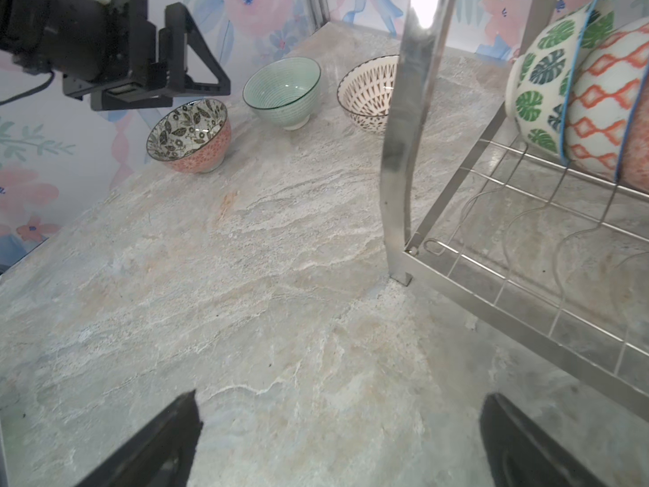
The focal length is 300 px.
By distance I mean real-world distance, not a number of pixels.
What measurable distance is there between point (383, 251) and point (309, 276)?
8.1cm

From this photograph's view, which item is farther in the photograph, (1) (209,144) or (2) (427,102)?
(1) (209,144)

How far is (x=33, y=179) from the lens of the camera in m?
0.477

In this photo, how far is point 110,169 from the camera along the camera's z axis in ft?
1.771

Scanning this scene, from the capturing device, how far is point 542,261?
26.2 centimetres

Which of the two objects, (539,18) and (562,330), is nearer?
(562,330)

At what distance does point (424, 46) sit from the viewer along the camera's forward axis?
0.142 m

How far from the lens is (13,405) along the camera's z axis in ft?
1.093

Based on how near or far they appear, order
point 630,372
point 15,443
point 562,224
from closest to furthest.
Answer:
point 630,372, point 562,224, point 15,443

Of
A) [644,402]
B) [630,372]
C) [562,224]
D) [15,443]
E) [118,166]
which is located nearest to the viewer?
[644,402]

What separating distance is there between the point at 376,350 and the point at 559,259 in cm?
18.4

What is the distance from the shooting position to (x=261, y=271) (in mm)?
336

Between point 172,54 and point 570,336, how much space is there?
381mm

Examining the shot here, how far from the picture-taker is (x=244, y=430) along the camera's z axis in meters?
0.259

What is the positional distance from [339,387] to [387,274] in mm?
107

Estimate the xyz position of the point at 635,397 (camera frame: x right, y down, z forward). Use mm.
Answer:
(172, 80, 157)

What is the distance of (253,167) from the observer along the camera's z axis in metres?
0.430

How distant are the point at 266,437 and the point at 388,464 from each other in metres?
0.100

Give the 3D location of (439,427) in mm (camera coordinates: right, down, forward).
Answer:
(88, 131, 223)

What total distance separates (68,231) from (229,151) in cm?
25.9

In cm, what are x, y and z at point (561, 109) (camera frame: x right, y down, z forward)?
(17.7, -9.3, 21.1)

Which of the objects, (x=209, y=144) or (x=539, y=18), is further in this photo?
(x=209, y=144)

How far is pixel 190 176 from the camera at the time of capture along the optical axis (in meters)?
0.455
